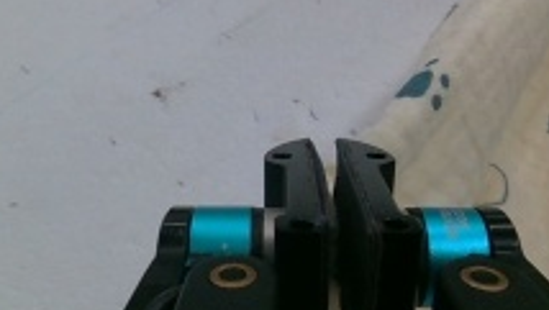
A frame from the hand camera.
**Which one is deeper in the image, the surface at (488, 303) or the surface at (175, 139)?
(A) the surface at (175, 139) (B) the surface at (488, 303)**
(A)

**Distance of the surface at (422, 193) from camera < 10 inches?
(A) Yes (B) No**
(A)

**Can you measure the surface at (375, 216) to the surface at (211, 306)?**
1 inch

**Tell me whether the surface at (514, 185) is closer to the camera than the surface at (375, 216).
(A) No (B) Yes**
(A)

